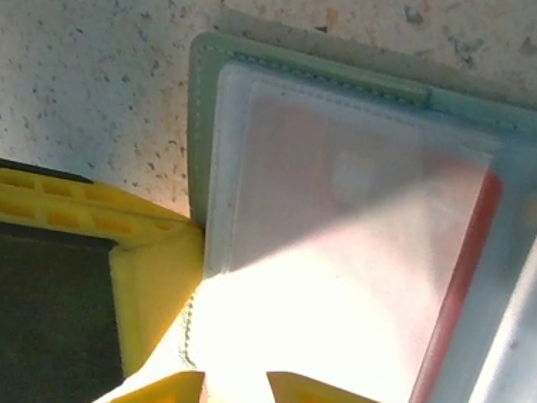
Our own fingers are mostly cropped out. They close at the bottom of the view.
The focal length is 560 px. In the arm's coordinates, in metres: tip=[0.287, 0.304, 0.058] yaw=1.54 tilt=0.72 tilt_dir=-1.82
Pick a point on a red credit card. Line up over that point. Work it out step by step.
Red credit card: pixel (463, 279)
Spot straight below the gripper: (351, 307)
Offset right in the image ~ 0.023 m
Offset up in the image ~ 0.014 m
Image right, in the arm's axes = (cos(yaw), sin(yaw)) = (cos(1.54), sin(1.54)) = (0.031, 1.000)
Image up, in the arm's axes = (-sin(yaw), cos(yaw)) = (-1.000, 0.031)
Move = offset right * image right + offset up * image up = 0.023 * (0.031, 1.000) + 0.014 * (-1.000, 0.031) = (-0.013, 0.023) m
Target = tip + move = (0.287, 0.304) + (-0.013, 0.023) = (0.274, 0.327) m
Distance to move = sqrt((-0.013)**2 + 0.023**2) = 0.026 m
Lined up before moving (within 0.02 m)? 0.026 >= 0.02, so no
